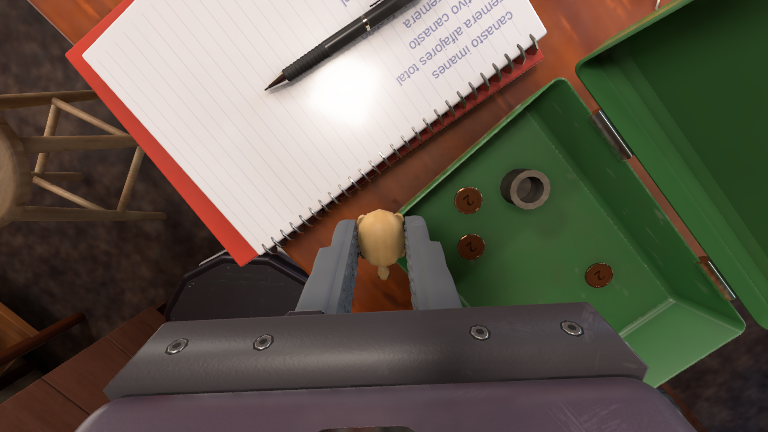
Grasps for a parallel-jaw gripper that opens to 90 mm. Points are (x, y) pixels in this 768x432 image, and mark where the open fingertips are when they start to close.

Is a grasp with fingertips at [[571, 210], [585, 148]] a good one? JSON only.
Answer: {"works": false, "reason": "misses"}

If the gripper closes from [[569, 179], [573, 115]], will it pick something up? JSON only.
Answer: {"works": false, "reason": "misses"}

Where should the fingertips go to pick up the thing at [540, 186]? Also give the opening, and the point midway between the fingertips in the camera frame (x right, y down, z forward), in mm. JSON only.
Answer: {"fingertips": [[510, 217], [529, 156]], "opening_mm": 53, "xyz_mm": [116, -24, 251]}

